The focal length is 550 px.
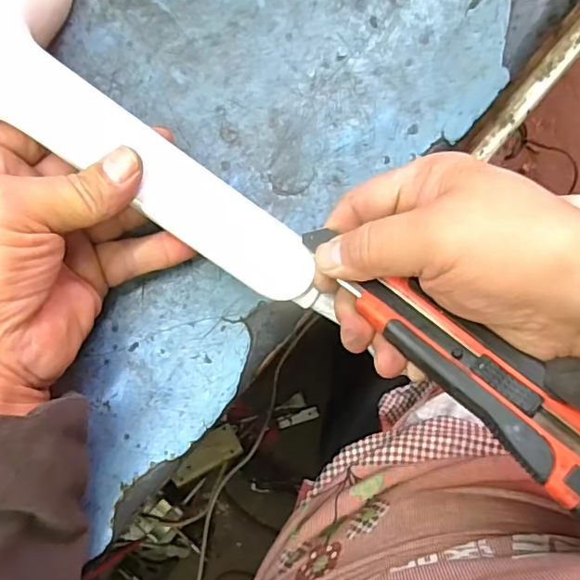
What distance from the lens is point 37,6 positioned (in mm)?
269

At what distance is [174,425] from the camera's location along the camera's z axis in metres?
0.28

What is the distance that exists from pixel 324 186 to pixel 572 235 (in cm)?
13.2

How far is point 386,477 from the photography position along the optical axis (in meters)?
0.36

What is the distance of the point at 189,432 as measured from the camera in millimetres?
276

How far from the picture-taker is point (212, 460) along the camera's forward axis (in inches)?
39.22

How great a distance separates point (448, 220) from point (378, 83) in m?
0.13

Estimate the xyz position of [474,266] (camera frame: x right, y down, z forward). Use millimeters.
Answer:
(71, -8, 217)

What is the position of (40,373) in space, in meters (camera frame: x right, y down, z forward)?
(-0.108, 0.036, 0.229)

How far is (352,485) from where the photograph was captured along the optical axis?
14.70 inches

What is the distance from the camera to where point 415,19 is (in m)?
0.32

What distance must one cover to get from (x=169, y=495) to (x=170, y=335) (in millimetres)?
787

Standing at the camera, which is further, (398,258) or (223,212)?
(223,212)

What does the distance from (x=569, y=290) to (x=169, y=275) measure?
0.619ft

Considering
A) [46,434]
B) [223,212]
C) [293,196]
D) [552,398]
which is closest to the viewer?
[46,434]

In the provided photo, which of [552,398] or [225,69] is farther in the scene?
[225,69]

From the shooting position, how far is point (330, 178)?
0.30m

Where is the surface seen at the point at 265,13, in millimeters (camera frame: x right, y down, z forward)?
(-15, -155, 318)

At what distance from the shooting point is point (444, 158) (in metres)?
0.25

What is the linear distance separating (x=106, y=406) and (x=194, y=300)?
0.07 meters

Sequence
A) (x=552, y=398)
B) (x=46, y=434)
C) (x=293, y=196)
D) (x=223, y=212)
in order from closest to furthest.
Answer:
(x=46, y=434)
(x=552, y=398)
(x=223, y=212)
(x=293, y=196)

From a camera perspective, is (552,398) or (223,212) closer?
(552,398)

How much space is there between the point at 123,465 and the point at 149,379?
45mm
